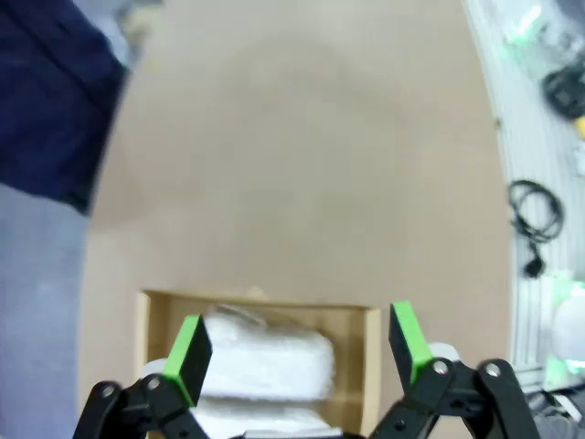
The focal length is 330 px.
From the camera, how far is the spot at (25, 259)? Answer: 1.380 m.
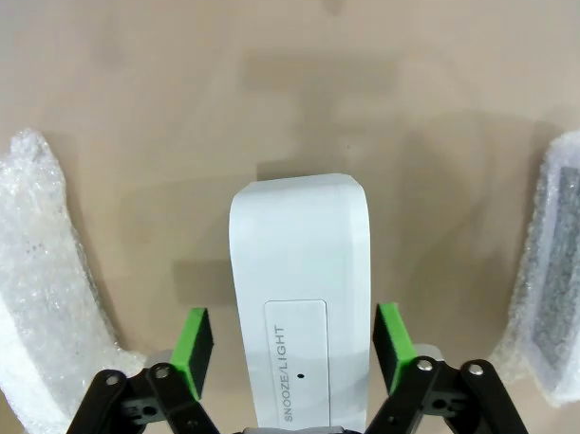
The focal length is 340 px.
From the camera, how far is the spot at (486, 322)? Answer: 0.194 m.
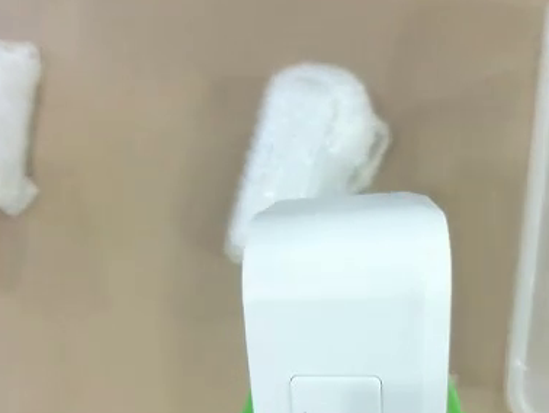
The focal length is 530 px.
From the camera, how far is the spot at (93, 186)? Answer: 0.498 m.
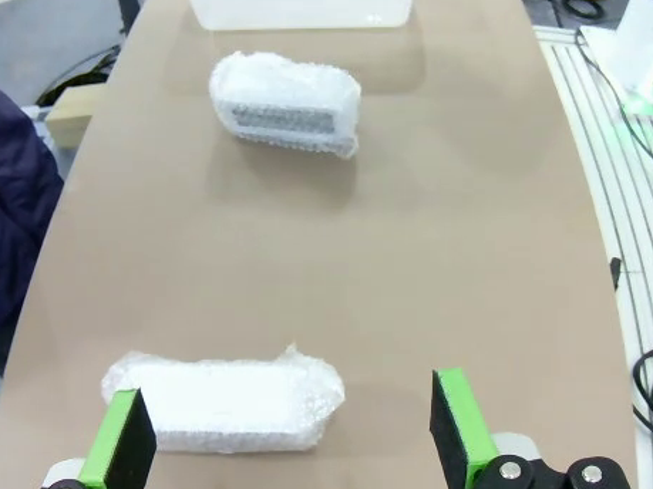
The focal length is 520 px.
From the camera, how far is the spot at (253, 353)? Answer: 0.442 m.
